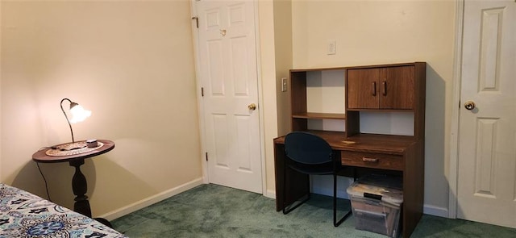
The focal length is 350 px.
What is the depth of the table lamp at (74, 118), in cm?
250.8
